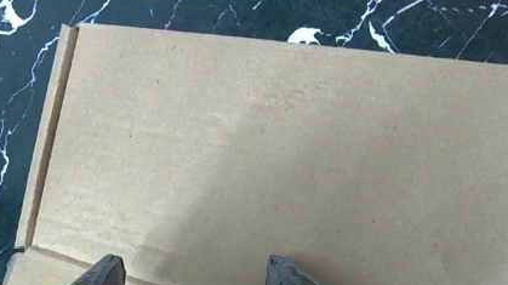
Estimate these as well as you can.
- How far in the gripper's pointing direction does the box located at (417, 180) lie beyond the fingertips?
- 1.4cm forward.
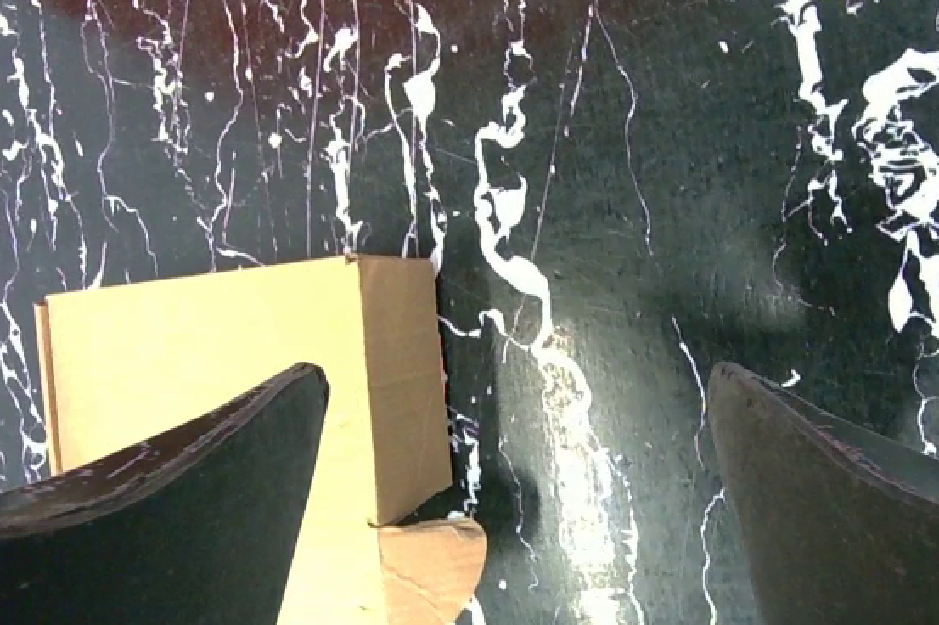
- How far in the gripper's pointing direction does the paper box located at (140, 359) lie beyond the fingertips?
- 7.5cm forward.
